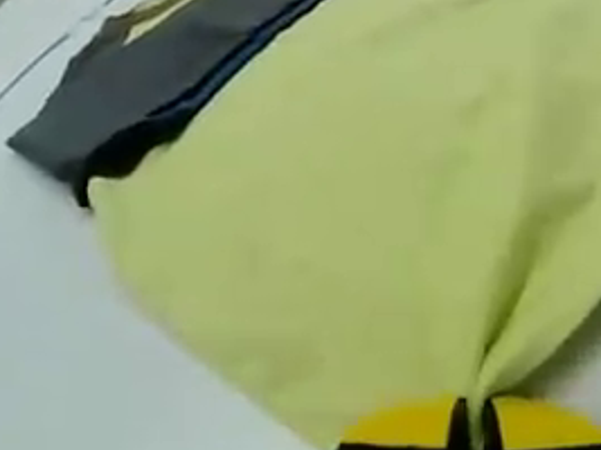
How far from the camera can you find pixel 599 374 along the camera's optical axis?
0.11 metres

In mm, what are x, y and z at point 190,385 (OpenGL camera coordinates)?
(-40, -53, -152)

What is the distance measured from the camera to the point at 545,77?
0.17 meters

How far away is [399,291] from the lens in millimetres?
141

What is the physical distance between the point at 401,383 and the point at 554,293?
0.05 meters

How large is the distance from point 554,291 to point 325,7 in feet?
0.72

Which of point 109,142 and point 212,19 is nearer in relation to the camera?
point 109,142

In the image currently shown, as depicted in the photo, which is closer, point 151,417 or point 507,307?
point 507,307

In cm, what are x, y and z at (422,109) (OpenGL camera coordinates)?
(4.9, 4.8, -18.7)

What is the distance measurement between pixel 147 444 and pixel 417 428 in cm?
9.8

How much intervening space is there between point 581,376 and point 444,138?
0.333ft

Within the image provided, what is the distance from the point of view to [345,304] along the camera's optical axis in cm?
14.5

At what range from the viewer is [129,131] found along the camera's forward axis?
0.776ft

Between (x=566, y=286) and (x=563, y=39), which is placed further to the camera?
(x=563, y=39)

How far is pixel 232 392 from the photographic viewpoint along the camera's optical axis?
0.477ft

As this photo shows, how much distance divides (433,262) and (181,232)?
103 millimetres

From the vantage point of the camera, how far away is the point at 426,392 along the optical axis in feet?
0.40

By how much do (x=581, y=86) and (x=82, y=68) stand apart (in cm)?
34.3

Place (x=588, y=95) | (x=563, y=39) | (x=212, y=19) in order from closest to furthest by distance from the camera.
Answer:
1. (x=588, y=95)
2. (x=563, y=39)
3. (x=212, y=19)

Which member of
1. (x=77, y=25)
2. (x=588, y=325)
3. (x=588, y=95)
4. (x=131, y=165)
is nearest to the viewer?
(x=588, y=325)

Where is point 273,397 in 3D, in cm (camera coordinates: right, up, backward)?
(-1.1, -5.2, -14.0)

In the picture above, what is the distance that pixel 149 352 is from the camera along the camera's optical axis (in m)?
0.17

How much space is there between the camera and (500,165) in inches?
6.01
